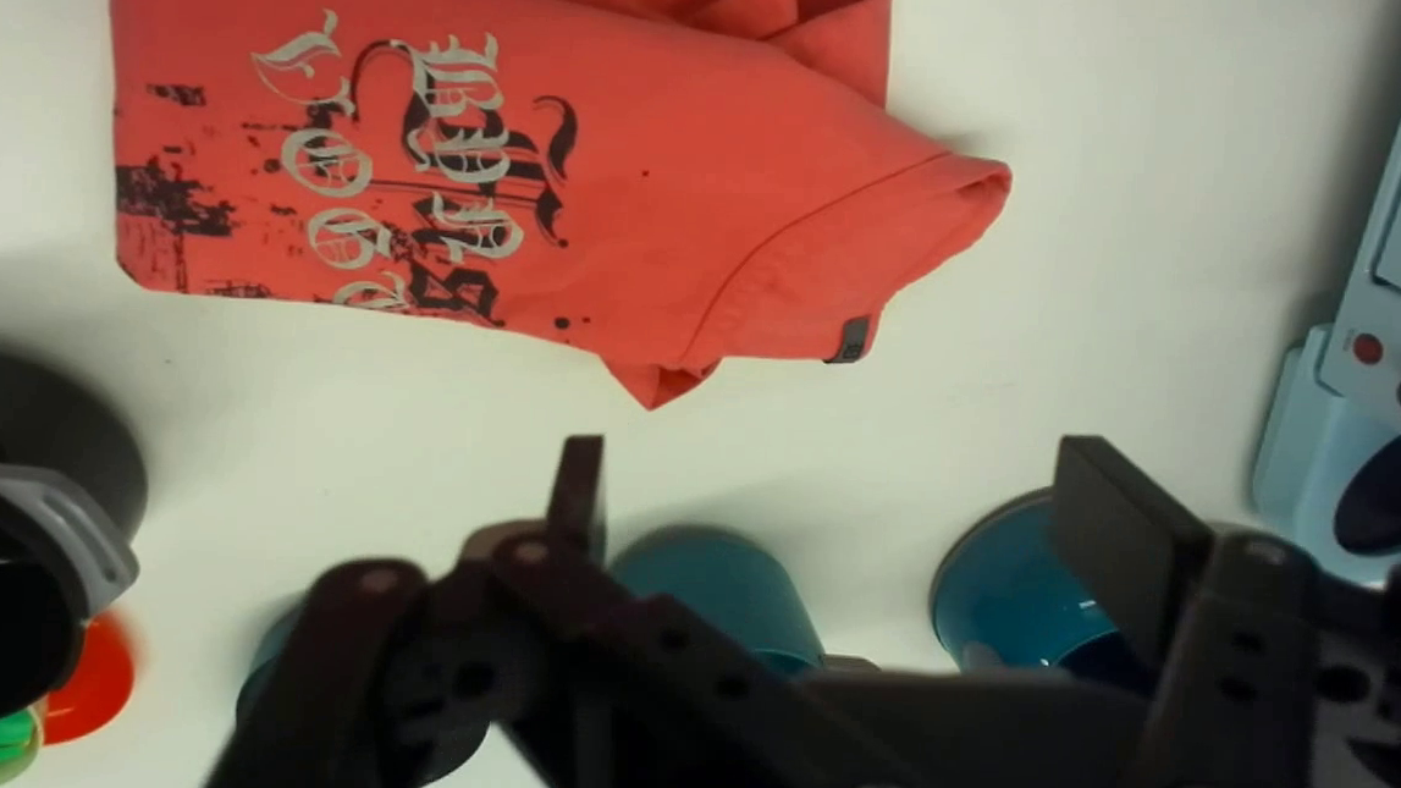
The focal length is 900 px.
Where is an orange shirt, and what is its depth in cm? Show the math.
Position in the image: (519, 125)
Endpoints: (117, 163), (1000, 163)
Span in the image = 1000 - 117 = 883 px
Physical span ~ 29.7 cm
Distance from the camera = focal length * physical span / span in the image = 900 * 29.7 / 883 = 30.3 cm
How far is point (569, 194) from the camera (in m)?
0.294
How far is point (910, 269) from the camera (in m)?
0.340
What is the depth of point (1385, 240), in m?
0.367
